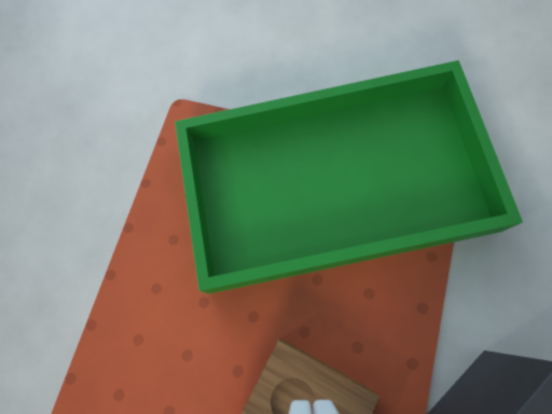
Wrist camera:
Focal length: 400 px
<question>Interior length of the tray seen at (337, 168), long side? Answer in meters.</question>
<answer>0.180</answer>
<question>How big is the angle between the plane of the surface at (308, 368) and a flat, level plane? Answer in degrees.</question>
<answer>0</answer>
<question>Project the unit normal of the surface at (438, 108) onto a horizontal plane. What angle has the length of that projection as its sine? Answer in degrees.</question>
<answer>0</answer>
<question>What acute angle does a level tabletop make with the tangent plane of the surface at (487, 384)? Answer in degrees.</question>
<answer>90</answer>
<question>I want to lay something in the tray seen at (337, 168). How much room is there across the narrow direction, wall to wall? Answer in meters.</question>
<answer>0.100</answer>
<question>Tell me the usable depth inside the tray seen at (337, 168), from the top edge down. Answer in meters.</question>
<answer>0.020</answer>
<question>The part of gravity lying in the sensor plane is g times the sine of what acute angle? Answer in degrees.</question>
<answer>17</answer>
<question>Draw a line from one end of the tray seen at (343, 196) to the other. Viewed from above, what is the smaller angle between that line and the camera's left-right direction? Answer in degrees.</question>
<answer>11</answer>
